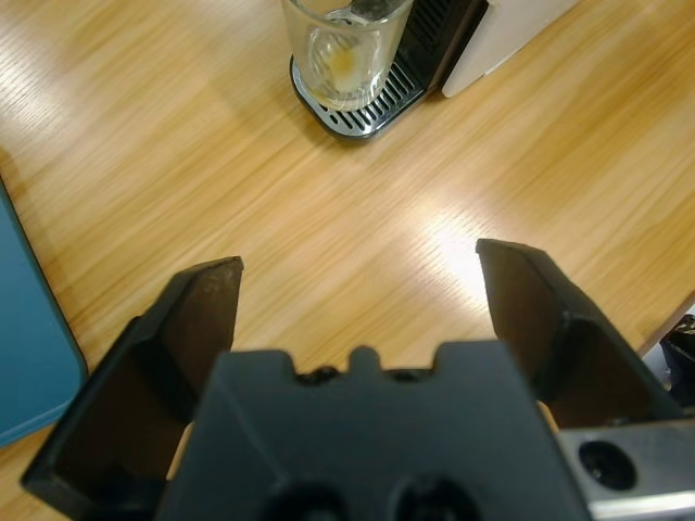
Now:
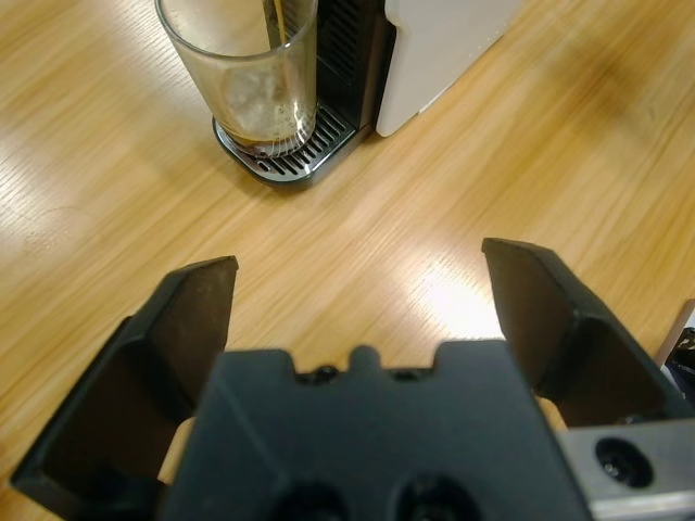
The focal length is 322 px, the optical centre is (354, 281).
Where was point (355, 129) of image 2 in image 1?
[423, 89]
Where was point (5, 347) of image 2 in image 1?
[97, 259]
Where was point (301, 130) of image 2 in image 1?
[373, 87]
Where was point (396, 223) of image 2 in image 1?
[446, 185]
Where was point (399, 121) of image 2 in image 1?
[465, 82]
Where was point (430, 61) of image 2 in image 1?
[510, 30]
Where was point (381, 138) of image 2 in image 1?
[445, 98]
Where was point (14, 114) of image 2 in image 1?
[92, 34]
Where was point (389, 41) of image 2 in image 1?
[478, 13]
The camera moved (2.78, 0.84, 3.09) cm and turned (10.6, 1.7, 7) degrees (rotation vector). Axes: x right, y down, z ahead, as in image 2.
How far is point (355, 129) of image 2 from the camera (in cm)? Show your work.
In image 1: (423, 89)
Lens distortion: small
With the camera's turn undone = (423, 89) rotated by (-10.6, -1.7, -7) degrees = (389, 157)
Disparity in x = 389 - 355 = 34 px
Pixels from centre = 389 - 354 = 35 px
Depth = (focal length × move right - pixels from centre × move ahead) / disparity = (322 × 2.78 - 35 × 3.09) / 34 = (895.16 - 108.15) / 34 = 787.01 / 34 = 23.1 cm
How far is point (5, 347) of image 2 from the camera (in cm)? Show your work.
In image 1: (97, 259)
Lens distortion: too large to triangulate
Estimated depth ≈ 20.2 cm
